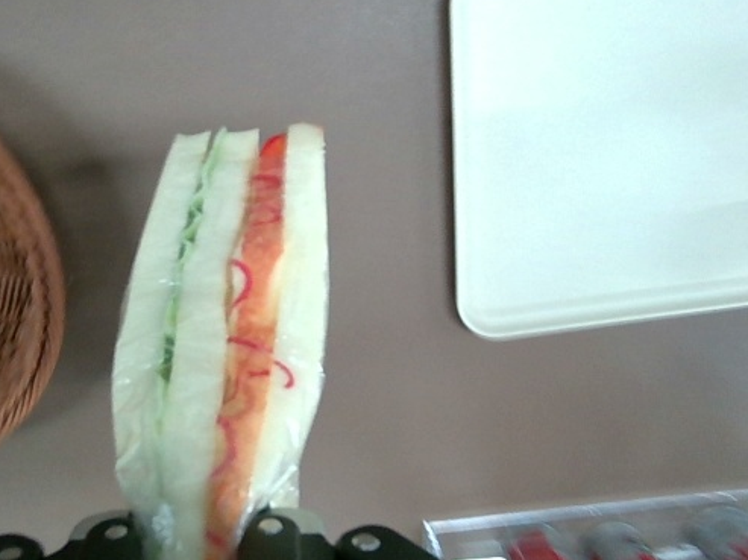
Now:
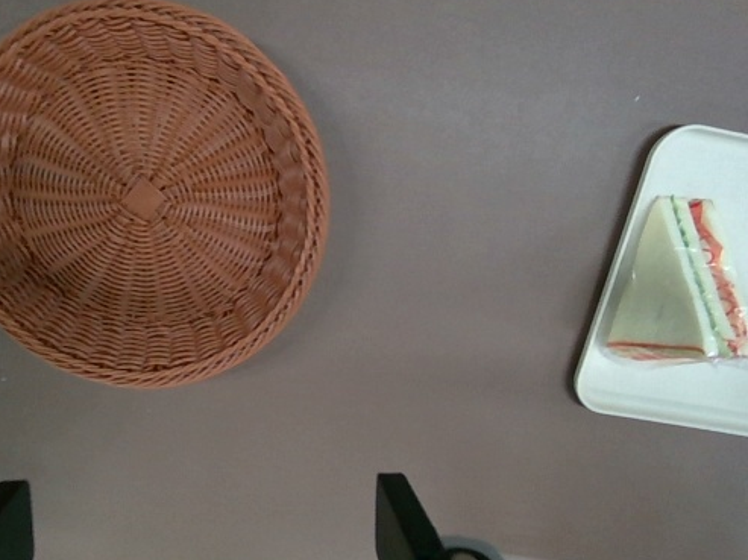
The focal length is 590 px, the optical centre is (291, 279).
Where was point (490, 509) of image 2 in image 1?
[415, 471]
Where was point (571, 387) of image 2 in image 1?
[456, 316]
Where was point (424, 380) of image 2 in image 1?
hidden
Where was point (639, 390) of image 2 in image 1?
[544, 295]
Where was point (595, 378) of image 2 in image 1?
[484, 297]
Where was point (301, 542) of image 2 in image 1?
out of view
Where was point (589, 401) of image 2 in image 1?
[485, 325]
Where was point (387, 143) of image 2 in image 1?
[117, 98]
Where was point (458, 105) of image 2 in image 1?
[183, 21]
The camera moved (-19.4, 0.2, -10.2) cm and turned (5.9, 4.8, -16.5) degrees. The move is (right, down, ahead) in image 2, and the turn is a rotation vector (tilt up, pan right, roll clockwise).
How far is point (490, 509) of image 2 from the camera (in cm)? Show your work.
Match in image 1: (415, 471)
Lens distortion: small
Without the rotation = (415, 471) rotated by (-5.9, -4.8, 16.5) degrees = (299, 559)
Disparity in x = 299 − 490 = -191 px
Pixels from centre = 299 − 291 = 8 px
Depth = (focal length × move right − pixels from centre × move ahead) ÷ disparity = (590 × (-19.4) − 8 × (-10.2)) ÷ (-191) = (-11446 − (-81.6)) ÷ (-191) = -11364.4 ÷ (-191) = 59.5 cm
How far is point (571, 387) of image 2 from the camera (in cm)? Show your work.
Match in image 1: (456, 316)
Lens distortion: small
Without the rotation = (456, 316) rotated by (-5.9, -4.8, 16.5) degrees = (381, 414)
Disparity in x = 381 − 571 = -190 px
Pixels from centre = 381 − 291 = 90 px
Depth = (focal length × move right − pixels from centre × move ahead) ÷ disparity = (590 × (-19.4) − 90 × (-10.2)) ÷ (-190) = (-11446 − (-918)) ÷ (-190) = -10528 ÷ (-190) = 55.4 cm
